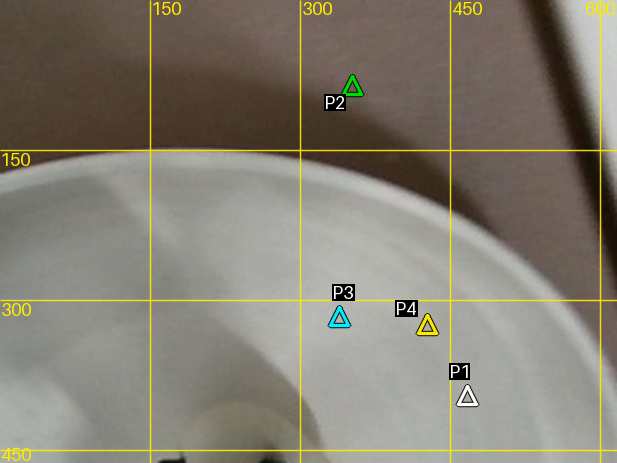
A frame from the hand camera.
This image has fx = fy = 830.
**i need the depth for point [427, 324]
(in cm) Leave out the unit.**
17.6

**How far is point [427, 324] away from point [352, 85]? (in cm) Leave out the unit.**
5.3

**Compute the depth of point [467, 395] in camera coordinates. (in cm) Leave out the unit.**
18.6

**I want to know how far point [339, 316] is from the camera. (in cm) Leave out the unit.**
17.3

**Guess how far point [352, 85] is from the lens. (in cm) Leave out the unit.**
15.9

